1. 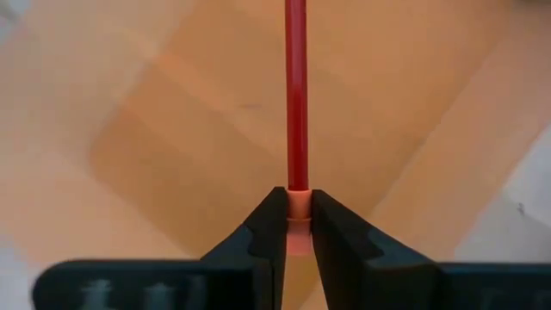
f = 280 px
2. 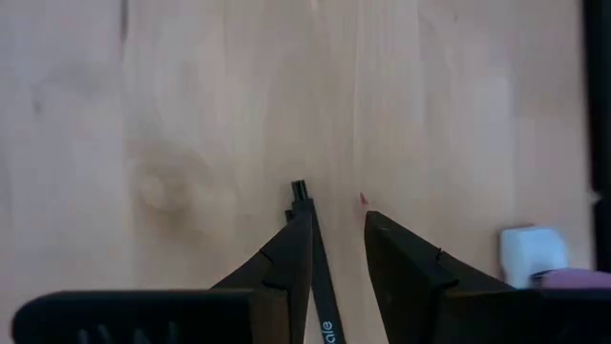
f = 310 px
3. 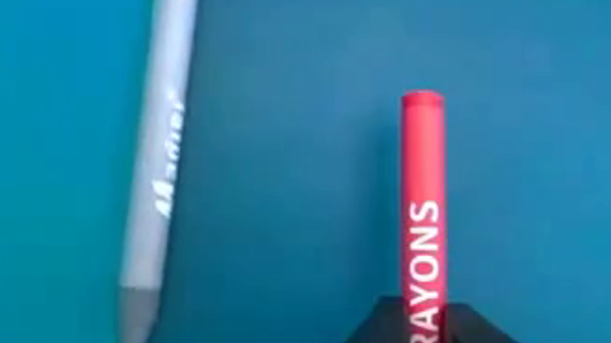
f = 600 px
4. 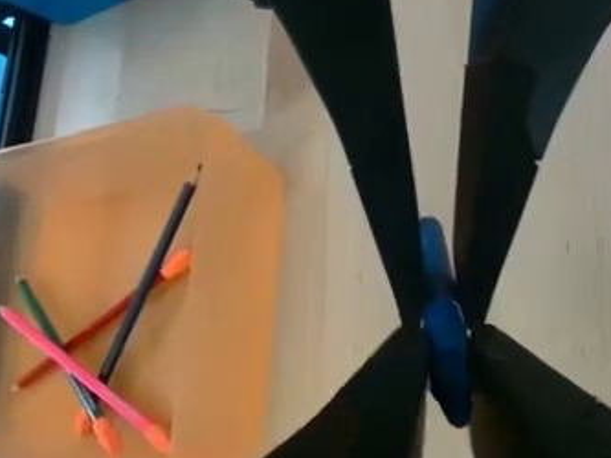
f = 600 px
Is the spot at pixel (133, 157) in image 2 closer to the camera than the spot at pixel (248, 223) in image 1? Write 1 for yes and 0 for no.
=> 0
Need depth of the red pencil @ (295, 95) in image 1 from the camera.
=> Roughly 95 mm
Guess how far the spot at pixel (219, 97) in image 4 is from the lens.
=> Roughly 403 mm
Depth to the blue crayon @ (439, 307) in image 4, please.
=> Roughly 110 mm
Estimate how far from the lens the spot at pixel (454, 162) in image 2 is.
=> Roughly 156 mm
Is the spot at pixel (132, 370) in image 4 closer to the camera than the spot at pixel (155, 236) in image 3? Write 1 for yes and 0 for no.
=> 0
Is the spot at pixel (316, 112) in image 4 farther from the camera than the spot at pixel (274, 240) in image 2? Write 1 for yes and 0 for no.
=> 1
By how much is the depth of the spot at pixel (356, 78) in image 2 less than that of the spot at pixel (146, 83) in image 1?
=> 25 mm
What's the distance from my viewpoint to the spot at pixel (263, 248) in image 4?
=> Roughly 340 mm
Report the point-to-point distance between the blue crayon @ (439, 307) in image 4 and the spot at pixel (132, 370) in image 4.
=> Roughly 314 mm
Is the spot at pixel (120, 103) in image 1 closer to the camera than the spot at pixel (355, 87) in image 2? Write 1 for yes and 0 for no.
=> 0
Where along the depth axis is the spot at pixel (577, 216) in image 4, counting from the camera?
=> Roughly 247 mm
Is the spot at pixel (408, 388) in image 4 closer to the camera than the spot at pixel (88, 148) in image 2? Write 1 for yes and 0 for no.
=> 1
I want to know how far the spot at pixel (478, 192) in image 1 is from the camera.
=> Roughly 153 mm
